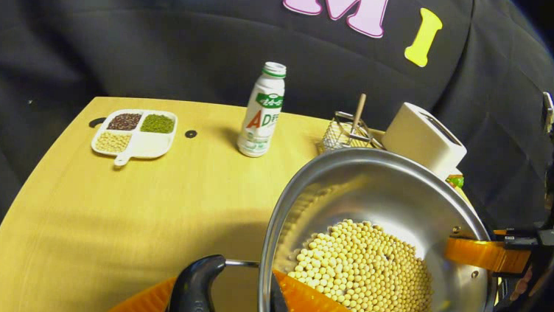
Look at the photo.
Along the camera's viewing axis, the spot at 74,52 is 38.2cm out.
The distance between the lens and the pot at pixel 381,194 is 24.2cm.
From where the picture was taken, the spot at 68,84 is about 43.0cm away.
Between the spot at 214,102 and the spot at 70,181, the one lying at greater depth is the spot at 214,102.
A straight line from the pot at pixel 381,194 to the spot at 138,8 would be 65.7cm long.
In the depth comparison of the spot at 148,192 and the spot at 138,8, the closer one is the spot at 148,192.
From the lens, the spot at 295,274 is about 17.0cm away.
